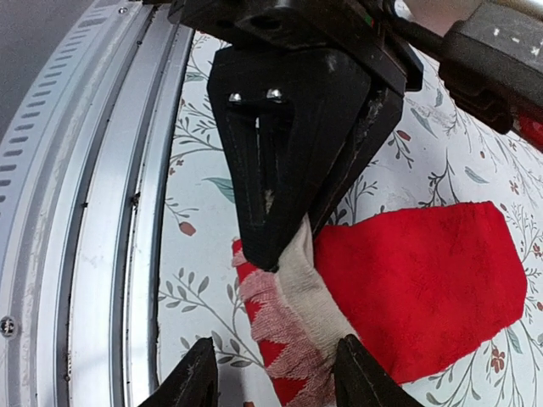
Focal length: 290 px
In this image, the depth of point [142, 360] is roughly 10.2 centimeters.
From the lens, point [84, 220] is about 12.6 centimeters away.
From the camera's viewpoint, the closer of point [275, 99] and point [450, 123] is point [275, 99].
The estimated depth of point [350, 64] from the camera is 7.3 centimeters.
